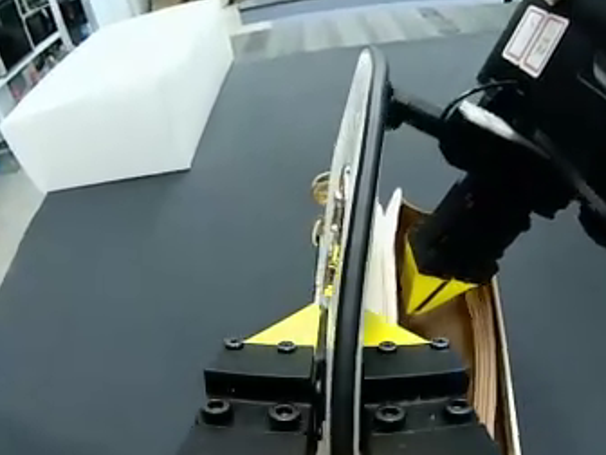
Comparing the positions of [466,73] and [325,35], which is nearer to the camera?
[466,73]

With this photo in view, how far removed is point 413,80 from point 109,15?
466.9cm

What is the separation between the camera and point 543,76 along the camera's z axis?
0.105 m

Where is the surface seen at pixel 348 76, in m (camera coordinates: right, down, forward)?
(0.078, -0.258, 0.618)

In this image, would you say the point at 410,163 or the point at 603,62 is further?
the point at 410,163

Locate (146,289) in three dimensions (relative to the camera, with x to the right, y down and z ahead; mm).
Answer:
(-168, 71, 387)

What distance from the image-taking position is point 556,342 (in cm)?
26.1

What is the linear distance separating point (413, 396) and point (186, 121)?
50.0cm

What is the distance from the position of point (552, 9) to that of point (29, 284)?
0.585m

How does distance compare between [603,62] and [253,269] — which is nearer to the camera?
[603,62]

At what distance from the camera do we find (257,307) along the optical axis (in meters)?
0.352

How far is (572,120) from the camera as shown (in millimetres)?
94

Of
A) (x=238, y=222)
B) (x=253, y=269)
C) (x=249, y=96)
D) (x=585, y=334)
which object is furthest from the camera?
(x=249, y=96)

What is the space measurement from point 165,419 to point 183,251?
0.190 m

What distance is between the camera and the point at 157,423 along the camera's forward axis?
0.935 feet

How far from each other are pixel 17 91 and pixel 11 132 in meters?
3.143

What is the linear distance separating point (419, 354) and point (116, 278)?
40.0cm

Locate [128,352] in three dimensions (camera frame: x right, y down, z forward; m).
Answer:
(-0.172, 0.128, 0.337)

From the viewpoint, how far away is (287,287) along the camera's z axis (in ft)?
1.181

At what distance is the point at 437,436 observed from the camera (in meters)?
0.067

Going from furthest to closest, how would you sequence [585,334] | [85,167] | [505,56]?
[85,167] → [585,334] → [505,56]

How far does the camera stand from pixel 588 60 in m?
0.086

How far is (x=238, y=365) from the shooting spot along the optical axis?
0.085 meters
